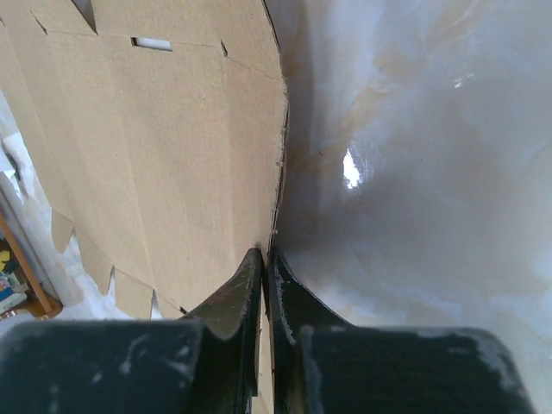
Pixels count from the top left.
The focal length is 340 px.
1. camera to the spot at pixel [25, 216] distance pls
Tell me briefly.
It's roughly 48.8 centimetres from the lens.
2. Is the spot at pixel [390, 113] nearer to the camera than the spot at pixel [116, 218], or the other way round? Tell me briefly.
The nearer one is the spot at pixel [390, 113].
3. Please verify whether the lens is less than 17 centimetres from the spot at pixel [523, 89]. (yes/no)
yes
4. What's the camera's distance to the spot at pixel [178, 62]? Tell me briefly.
Roughly 14.5 centimetres from the viewpoint.
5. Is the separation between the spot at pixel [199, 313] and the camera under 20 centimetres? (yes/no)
yes
